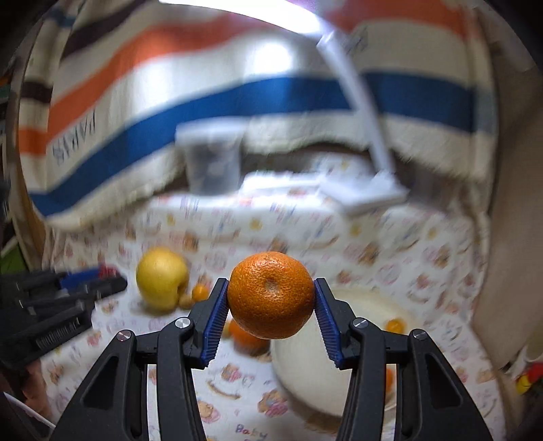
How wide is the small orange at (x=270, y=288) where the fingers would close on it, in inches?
about 2 in
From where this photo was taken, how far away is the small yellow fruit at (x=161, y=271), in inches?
about 10 in
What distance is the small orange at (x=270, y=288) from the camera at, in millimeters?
about 99 mm
